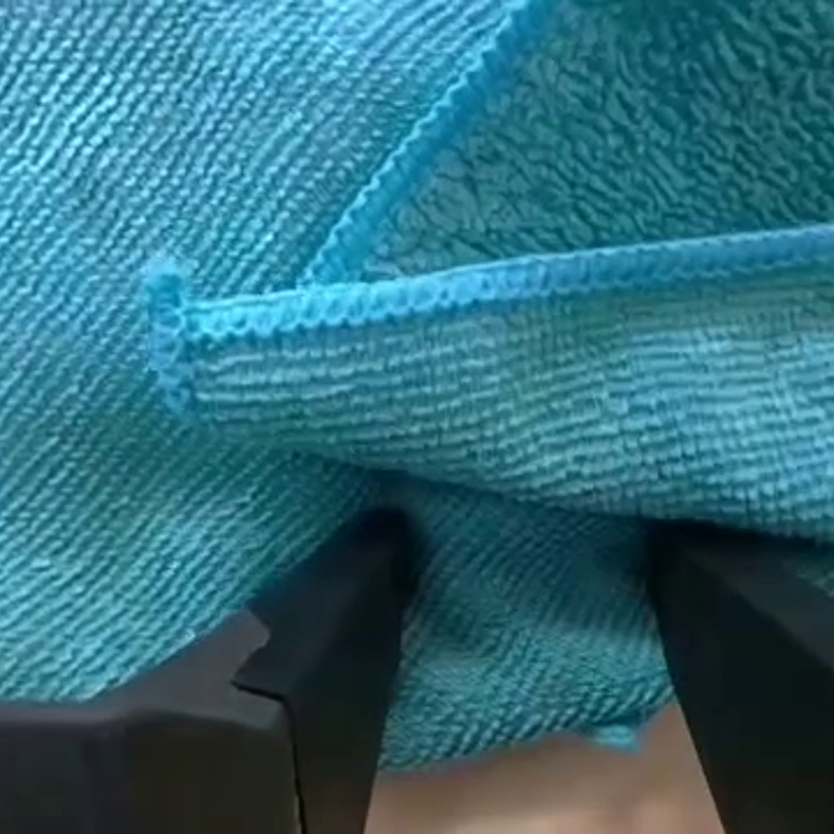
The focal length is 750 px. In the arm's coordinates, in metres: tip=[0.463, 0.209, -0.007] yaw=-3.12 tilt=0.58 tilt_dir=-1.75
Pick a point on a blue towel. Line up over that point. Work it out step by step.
Blue towel: at (520, 578)
Spot straight below the gripper: (537, 554)
Offset right in the picture ≈ -0.004 m
Offset up in the picture ≈ -0.004 m
Picture right, in the arm's axes = (cos(yaw), sin(yaw)) = (cos(-3.12), sin(-3.12)) = (-1.000, -0.022)
Picture up, in the arm's axes = (-sin(yaw), cos(yaw)) = (0.022, -1.000)
Move = offset right · picture right + offset up · picture up = -0.004 · (-1.000, -0.022) + (-0.004) · (0.022, -1.000) = (0.004, 0.004) m
New position = tip + move = (0.463, 0.209) + (0.004, 0.004) = (0.467, 0.213) m
Distance to move = √(0.004² + 0.004²) = 0.006 m
Lined up before moving (within 0.02 m)? 0.006 < 0.02, so yes
